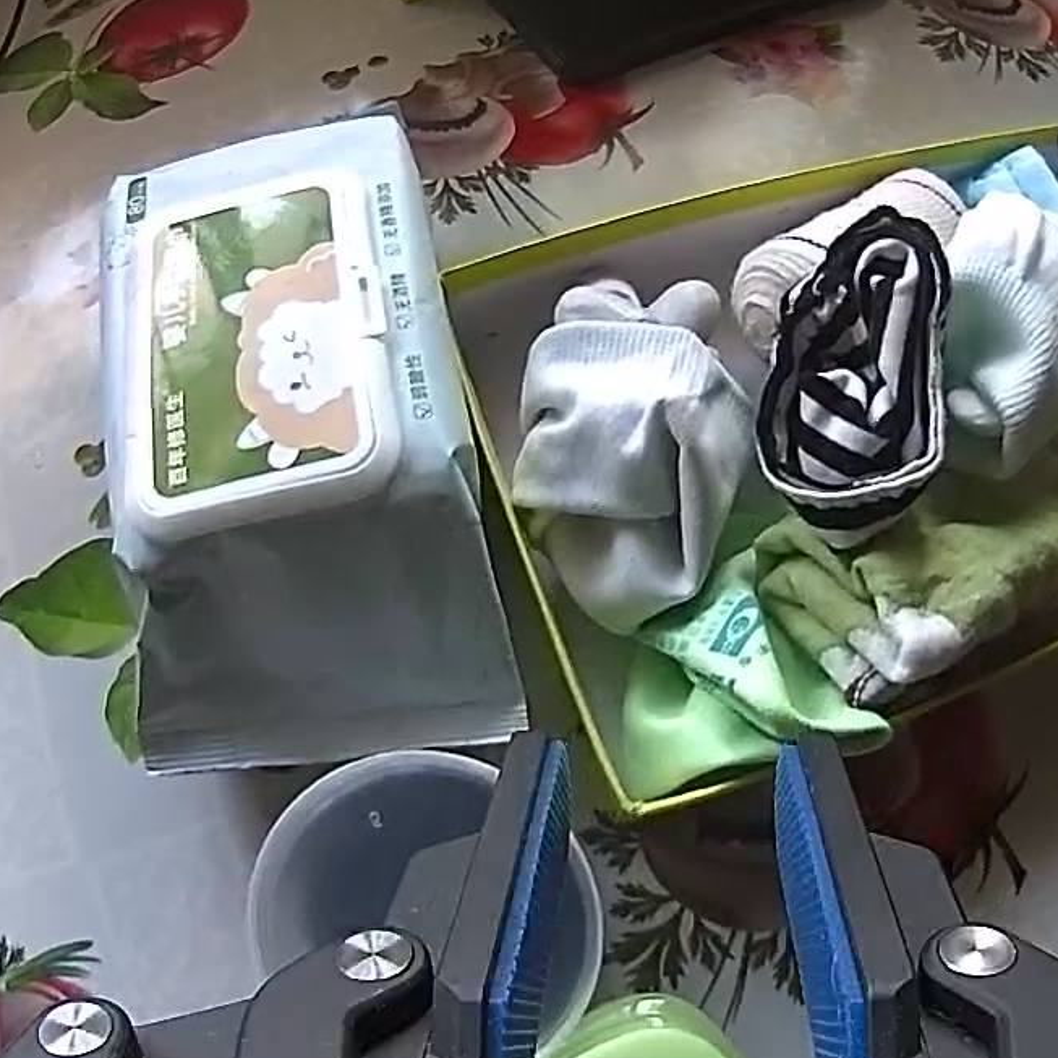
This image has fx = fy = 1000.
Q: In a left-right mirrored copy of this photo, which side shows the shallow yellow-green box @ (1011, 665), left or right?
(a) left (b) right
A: a
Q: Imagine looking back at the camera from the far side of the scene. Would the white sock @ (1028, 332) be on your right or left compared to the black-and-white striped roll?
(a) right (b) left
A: b
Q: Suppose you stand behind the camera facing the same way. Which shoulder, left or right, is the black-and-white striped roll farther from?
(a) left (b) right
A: a
